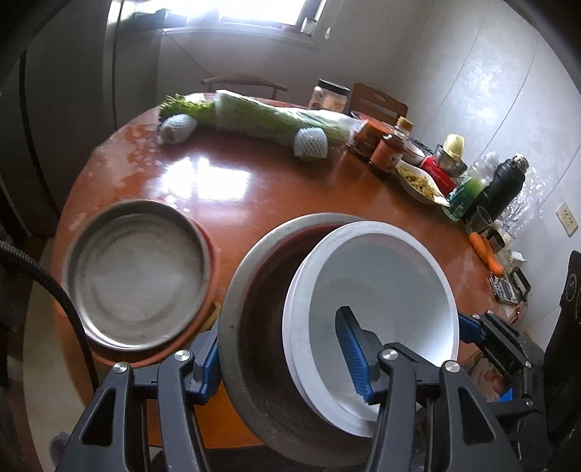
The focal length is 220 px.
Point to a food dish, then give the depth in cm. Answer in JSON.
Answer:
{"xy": [421, 185], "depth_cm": 47.2}

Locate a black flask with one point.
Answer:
[505,188]

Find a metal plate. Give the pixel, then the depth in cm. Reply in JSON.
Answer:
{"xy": [138, 276], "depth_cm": 16.7}

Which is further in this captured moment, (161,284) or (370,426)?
(161,284)

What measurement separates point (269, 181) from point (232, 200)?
7.8 cm

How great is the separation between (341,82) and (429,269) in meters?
1.522

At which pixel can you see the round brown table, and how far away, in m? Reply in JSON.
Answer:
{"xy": [272, 188], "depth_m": 0.323}

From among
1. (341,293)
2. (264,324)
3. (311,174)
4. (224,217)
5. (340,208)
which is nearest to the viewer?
(264,324)

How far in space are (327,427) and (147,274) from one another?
7.20 inches

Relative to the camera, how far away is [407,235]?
118 millimetres

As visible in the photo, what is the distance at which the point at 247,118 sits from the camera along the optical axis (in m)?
0.356

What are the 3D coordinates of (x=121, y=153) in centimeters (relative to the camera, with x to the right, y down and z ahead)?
(-29.9, -17.9, 28.5)

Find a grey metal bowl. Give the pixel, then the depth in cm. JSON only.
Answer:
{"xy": [254, 327], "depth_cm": 10.6}

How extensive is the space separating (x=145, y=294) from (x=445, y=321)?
0.227 m

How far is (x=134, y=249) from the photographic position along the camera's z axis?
17.5 cm

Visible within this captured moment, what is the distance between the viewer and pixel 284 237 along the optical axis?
116 mm

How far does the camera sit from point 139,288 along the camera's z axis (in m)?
0.163

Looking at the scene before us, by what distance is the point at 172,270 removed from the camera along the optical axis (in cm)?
18.1

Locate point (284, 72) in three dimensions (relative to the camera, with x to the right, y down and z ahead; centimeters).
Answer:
(-2.2, -109.3, 101.9)

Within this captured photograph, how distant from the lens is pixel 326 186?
1.209ft

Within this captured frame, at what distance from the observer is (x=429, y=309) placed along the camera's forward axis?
0.120m

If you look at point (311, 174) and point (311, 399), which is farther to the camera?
point (311, 174)
